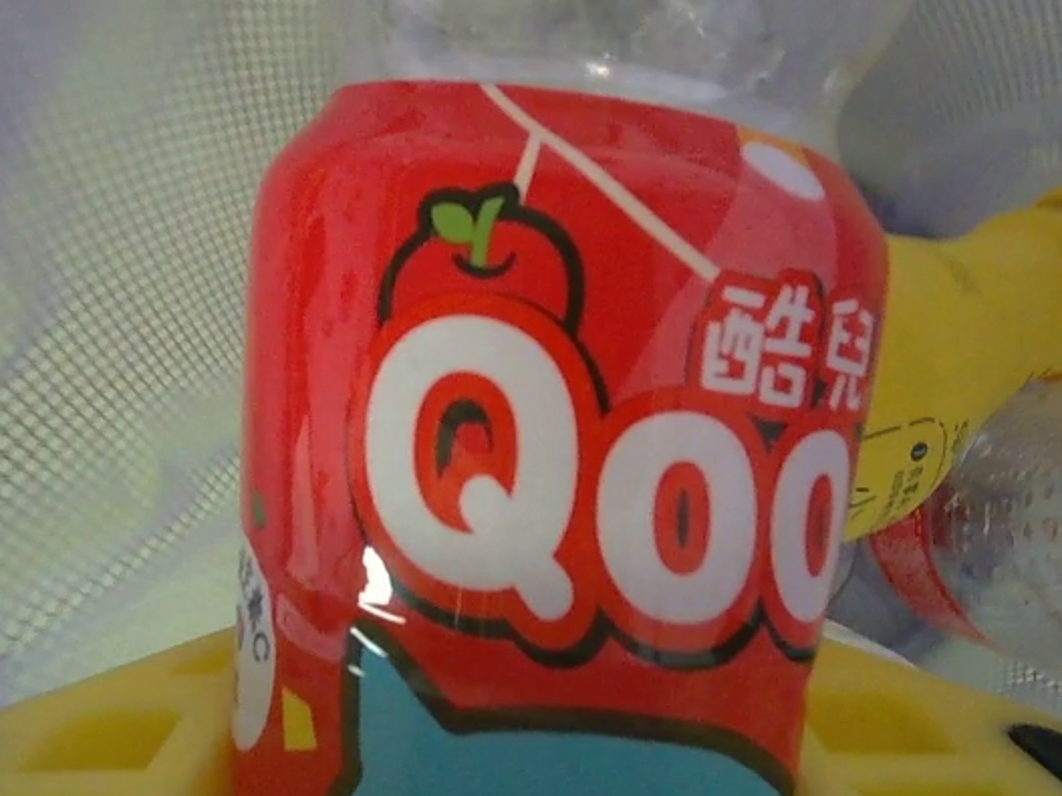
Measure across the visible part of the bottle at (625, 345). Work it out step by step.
Physical size ~ 4.8 cm
Edges: (248, 303), (868, 373)
Size in the image = sqrt((868 - 248)**2 + (373 - 303)**2) = 624 px
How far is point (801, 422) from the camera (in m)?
0.06
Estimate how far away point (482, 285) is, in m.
0.05
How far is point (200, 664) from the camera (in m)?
0.08
